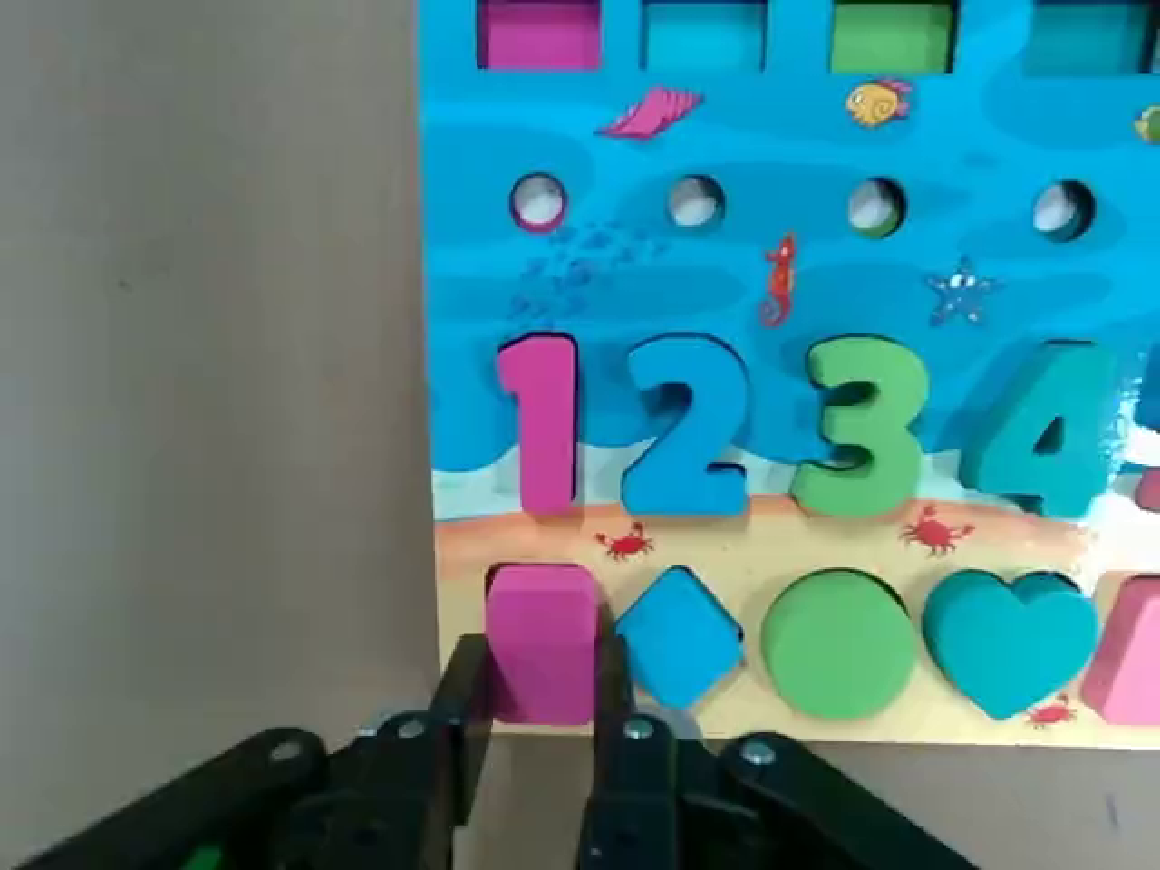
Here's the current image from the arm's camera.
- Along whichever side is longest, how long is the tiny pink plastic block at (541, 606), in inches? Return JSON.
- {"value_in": 1.3}
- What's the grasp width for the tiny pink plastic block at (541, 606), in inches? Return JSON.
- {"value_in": 0.9}
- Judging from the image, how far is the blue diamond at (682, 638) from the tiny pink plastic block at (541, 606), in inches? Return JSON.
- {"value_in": 1.4}
